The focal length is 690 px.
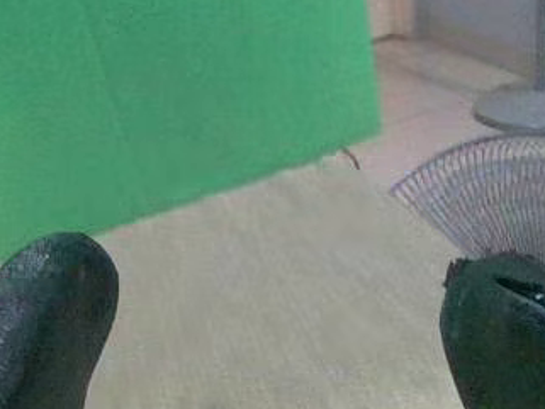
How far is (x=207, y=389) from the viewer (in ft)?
1.02

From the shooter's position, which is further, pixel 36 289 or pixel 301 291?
pixel 301 291

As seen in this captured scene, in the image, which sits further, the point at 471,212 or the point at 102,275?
the point at 471,212

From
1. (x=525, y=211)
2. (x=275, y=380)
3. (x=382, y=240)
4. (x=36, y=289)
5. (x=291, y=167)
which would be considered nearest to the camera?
(x=36, y=289)

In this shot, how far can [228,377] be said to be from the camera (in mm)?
316

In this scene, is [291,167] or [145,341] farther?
[291,167]

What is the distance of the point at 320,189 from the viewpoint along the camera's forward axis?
447 mm

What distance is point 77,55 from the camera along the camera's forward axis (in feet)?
1.31

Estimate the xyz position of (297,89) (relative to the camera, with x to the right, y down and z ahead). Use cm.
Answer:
(1.6, -7.4, 45.4)

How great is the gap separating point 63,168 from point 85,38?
0.08m

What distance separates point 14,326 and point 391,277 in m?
0.30

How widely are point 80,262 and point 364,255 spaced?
30.2 cm

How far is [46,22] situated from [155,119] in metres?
0.09

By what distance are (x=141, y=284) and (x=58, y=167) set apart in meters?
0.09

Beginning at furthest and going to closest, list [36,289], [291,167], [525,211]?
[525,211]
[291,167]
[36,289]

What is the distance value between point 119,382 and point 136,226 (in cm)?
14.3

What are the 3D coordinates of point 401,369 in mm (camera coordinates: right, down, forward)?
(55, 71, 302)

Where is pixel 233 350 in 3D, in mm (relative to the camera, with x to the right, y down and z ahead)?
(-19, 70, 332)

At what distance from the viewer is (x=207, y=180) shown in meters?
0.46

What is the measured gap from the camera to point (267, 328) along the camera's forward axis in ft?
1.12

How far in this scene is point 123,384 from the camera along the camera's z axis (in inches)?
12.80

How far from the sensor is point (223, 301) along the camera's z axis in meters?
0.37

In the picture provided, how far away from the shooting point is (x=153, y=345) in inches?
13.66
